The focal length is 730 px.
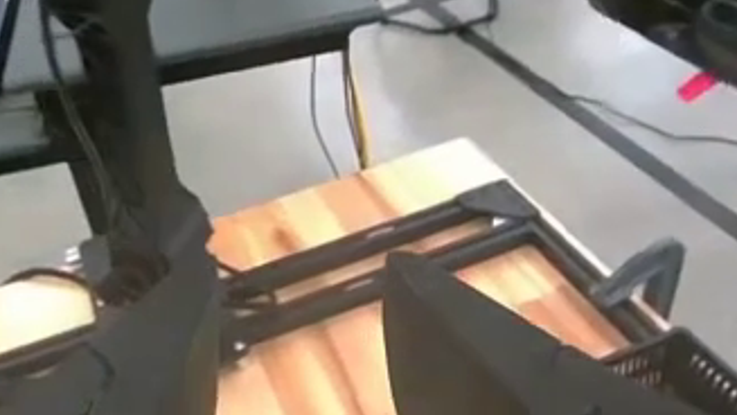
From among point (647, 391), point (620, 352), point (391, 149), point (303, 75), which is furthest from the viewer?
point (303, 75)

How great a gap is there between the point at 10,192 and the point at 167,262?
201.7 centimetres

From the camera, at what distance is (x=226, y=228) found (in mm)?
794

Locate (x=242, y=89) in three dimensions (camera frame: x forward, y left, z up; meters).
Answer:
(2.598, 0.460, 0.428)

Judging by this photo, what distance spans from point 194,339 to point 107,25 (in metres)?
0.395

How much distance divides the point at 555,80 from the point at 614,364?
2183 mm

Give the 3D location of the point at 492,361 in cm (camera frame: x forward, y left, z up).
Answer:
(7.6, -1.2, -1.5)

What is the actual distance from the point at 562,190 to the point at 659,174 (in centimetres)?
27.7

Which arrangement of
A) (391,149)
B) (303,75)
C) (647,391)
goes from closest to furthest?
(647,391) → (391,149) → (303,75)

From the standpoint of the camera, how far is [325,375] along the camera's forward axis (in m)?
0.651

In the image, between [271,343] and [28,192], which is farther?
[28,192]

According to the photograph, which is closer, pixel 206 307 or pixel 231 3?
pixel 206 307

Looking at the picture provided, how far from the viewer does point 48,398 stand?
0.196ft

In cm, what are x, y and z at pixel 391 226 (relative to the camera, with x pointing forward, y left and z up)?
(76.7, -2.0, -1.9)

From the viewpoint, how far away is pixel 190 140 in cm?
236.8

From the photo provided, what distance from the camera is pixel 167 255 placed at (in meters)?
0.558

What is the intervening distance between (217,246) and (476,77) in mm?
2070

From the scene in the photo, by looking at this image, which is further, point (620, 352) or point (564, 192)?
point (564, 192)

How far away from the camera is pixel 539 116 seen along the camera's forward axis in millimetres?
2497

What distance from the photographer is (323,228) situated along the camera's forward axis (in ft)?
2.596

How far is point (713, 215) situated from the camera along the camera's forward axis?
210.7 cm

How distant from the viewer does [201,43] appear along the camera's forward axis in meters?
0.836

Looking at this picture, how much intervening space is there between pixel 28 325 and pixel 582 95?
7.249ft
